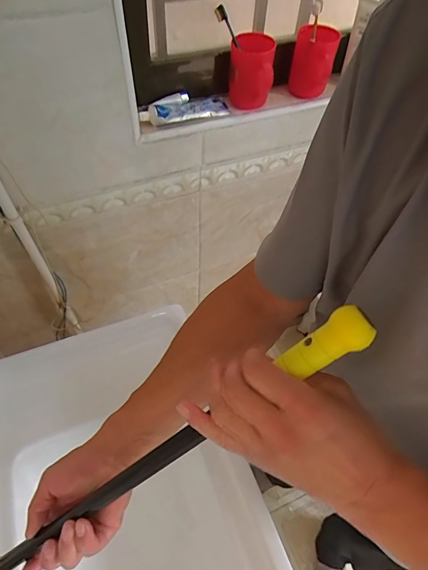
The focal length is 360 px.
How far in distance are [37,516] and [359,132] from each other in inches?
18.47

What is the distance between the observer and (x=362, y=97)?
0.23 m

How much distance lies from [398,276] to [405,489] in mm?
149

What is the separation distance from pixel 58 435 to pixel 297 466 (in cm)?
46.1

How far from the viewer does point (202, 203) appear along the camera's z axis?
88.3cm

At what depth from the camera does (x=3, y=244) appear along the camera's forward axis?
73.2 centimetres

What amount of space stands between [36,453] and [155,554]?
267 mm

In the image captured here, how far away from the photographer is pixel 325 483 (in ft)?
0.88

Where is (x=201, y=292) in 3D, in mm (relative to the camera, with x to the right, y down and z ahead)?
(-38, 24, 1141)

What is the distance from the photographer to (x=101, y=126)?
64.4cm

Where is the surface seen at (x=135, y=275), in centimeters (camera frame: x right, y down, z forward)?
(-21.3, -2.5, 98.4)

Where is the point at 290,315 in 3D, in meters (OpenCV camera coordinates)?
(0.086, 0.034, 0.408)

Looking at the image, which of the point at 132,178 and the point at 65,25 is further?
the point at 132,178

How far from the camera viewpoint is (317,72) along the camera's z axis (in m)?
0.72

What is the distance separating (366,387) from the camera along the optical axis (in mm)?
320

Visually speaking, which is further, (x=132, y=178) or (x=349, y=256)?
(x=132, y=178)

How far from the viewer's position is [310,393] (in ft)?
0.83

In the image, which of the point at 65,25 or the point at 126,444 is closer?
the point at 126,444

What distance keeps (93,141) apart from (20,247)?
28.0 cm

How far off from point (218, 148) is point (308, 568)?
1279mm

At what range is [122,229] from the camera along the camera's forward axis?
2.738 ft

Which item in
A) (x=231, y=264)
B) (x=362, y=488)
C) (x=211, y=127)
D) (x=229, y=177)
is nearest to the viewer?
(x=362, y=488)

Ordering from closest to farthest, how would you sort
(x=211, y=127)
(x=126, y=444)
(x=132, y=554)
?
(x=126, y=444) < (x=132, y=554) < (x=211, y=127)
